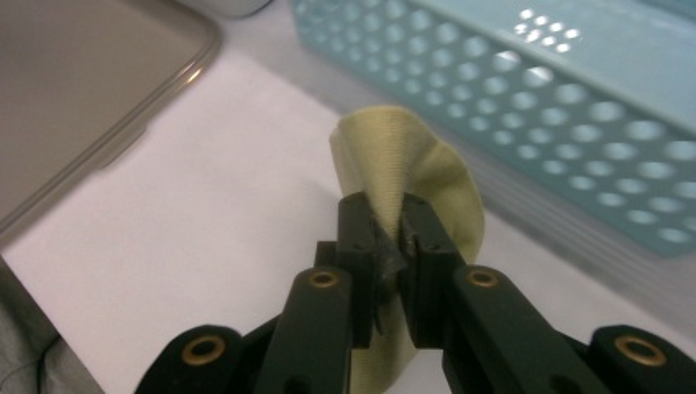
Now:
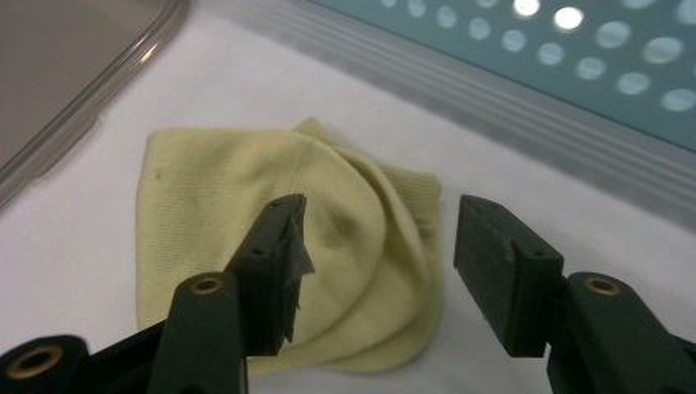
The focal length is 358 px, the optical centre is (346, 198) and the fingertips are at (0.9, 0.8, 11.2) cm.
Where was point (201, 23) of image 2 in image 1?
[231, 58]
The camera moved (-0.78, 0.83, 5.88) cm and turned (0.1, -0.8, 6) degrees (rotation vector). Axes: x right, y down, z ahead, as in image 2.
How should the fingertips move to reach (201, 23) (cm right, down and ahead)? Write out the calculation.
Match in image 1: (231, 58)
Lens distortion: small
Corrected for the turn = (231, 58) rotated by (-0.1, 0.8, -6) degrees = (223, 72)
Shift in y = 72 - 23 = 49 px
Pixels from centre = 72 - 198 = -126 px
Depth = (focal length * move down - pixels from centre * move ahead) / shift = (358 * 0.83 - (-126) * 5.88) / 49 = (297.14 - (-740.88)) / 49 = 1038.02 / 49 = 21.2 cm
Right of the camera ≈ -8.7 cm
Down from the camera ≈ -10.5 cm
From the fingertips = (right, down, depth) - fingertips = (-8.7, -10.5, 21.2) - (0.9, 0.8, 11.2) = (-9.6, -11.3, 10.0) cm
Between the fingers? no
